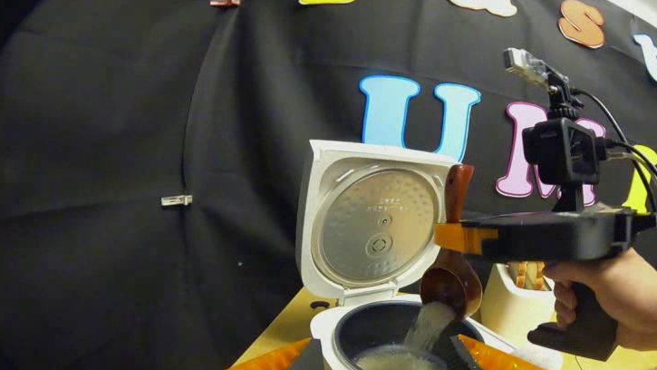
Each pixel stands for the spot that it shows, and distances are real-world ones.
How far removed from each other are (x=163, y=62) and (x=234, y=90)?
249 mm

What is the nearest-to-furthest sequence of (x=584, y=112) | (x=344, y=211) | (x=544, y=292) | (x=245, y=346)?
(x=344, y=211), (x=544, y=292), (x=584, y=112), (x=245, y=346)

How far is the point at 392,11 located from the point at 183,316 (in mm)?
1230

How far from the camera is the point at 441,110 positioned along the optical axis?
708mm

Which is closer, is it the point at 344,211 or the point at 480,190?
the point at 344,211

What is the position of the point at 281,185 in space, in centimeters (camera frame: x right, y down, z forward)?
(-13.0, 0.0, 78.8)

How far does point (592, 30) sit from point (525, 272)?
100.2 cm

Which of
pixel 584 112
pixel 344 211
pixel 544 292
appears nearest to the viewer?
pixel 344 211

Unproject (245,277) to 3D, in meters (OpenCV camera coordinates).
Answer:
(-0.264, 0.308, 0.823)

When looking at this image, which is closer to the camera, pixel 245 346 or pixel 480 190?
pixel 480 190

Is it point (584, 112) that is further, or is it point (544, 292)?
point (584, 112)

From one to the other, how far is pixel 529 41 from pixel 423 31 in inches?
13.47

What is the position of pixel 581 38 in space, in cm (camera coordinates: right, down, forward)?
(79.7, -61.2, 57.6)

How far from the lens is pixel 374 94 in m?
0.74

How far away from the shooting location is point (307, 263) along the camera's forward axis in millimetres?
358

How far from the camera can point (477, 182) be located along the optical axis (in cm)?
70.2

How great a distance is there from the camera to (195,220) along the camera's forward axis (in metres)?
0.82

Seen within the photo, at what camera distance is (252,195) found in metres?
0.80

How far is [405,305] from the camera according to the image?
40.7cm

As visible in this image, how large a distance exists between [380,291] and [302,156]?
470 millimetres

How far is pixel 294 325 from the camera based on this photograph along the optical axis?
0.56 m

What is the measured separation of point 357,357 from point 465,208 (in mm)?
530

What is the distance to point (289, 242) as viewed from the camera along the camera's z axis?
794 millimetres
